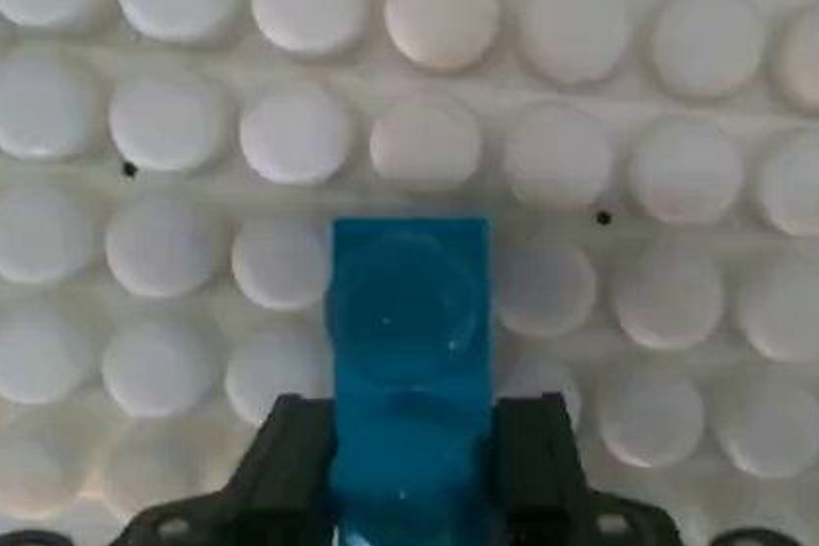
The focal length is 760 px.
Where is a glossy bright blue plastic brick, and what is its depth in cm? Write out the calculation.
Pixel: (409, 382)
Opposite edges: (336, 437), (489, 435)
Size in pixels = √((489 - 336)² + (437 - 435)²) = 153 px
Actual size ≈ 2.6 cm
Depth = focal length × actual size / size in pixels = 760 × 2.6 / 153 = 12.9 cm
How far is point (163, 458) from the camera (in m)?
0.194
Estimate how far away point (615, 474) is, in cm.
20.0
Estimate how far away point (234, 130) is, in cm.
18.5
